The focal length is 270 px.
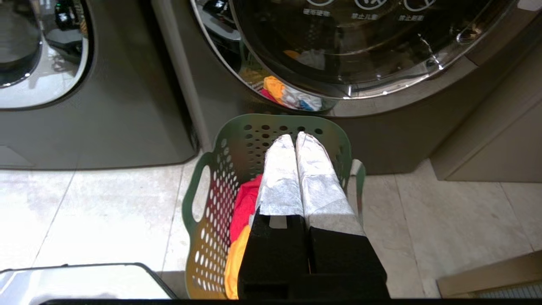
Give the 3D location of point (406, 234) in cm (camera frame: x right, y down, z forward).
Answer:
(37.5, 22.9, 75.3)

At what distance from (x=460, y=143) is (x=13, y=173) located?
4.306ft

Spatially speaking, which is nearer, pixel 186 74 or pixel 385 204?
pixel 186 74

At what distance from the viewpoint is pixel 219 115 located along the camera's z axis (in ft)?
2.050

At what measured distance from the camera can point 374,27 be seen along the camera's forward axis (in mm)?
429

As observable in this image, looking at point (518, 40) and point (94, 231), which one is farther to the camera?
point (94, 231)

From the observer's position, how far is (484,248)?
73.6cm

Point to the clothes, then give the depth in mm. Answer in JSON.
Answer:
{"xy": [243, 212], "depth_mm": 692}

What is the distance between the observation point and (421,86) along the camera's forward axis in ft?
1.674

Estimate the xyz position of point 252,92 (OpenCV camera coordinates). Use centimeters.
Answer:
(-3.7, -11.9, 54.4)

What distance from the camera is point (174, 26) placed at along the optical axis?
444 millimetres

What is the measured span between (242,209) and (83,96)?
0.437 metres

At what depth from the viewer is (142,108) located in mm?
631

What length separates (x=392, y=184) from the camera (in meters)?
0.832

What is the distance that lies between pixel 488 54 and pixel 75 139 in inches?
36.28

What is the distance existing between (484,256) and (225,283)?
26.98 inches

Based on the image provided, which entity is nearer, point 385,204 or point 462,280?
point 462,280

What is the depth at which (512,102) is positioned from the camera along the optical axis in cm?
58.4
